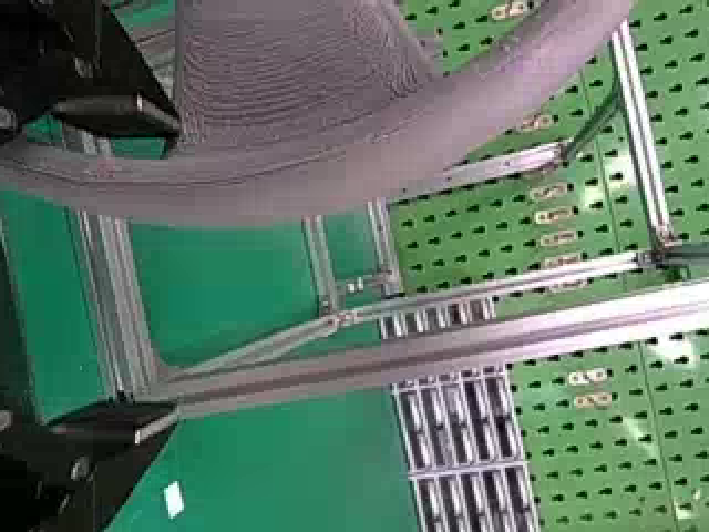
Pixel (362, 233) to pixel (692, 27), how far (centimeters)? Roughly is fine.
~79 cm
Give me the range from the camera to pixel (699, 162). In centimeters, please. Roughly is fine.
91 cm, roughly.
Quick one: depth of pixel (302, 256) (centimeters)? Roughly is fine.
Roughly 62 cm.
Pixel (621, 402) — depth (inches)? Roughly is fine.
38 in or so.
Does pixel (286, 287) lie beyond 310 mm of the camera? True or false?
true
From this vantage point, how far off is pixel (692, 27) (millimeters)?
The camera is 913 mm from pixel (692, 27).
